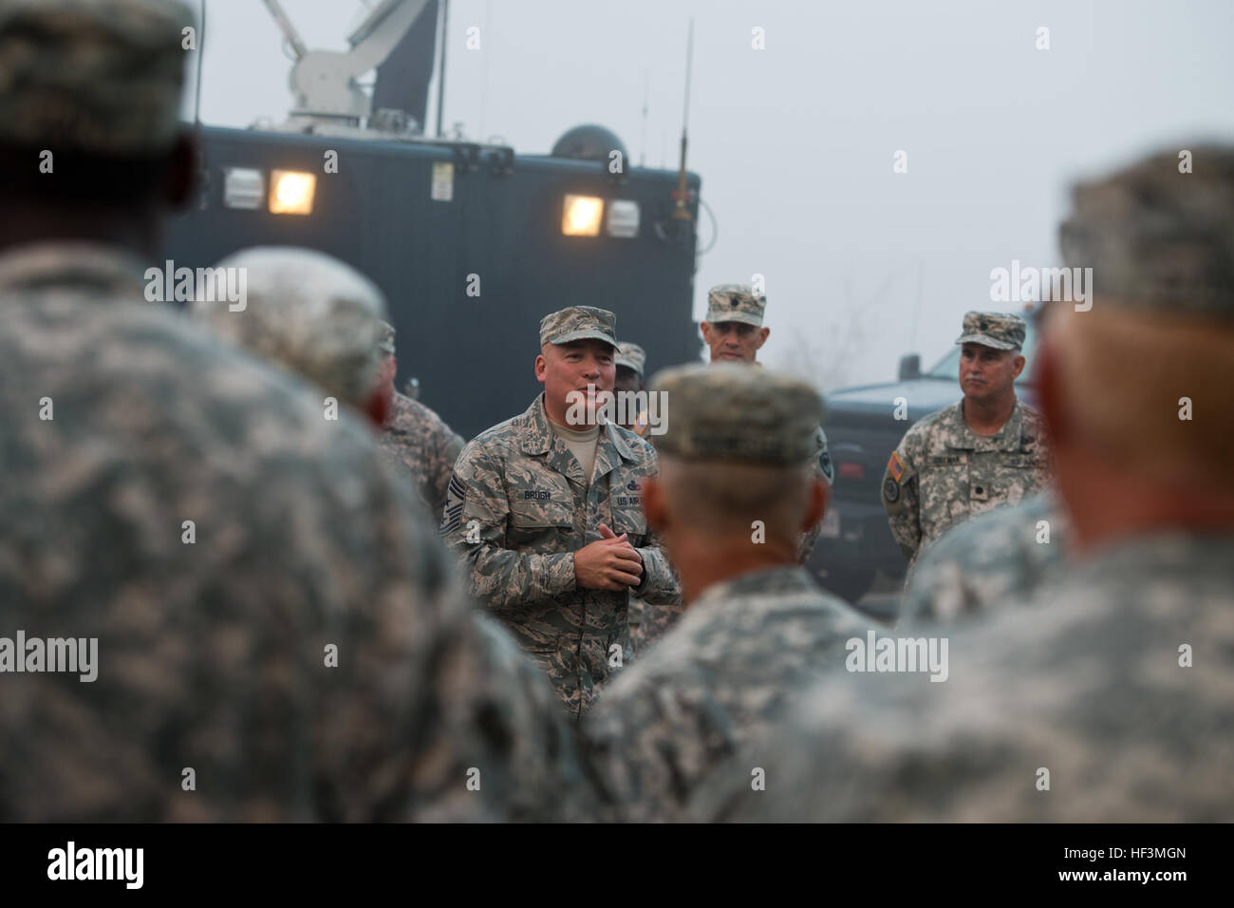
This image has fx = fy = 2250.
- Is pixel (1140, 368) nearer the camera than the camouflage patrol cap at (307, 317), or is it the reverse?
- Pixel (1140, 368).
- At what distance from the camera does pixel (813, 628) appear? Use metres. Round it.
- Approximately 2.8 meters.
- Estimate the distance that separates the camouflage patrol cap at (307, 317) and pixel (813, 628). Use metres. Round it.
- Approximately 0.7 meters.
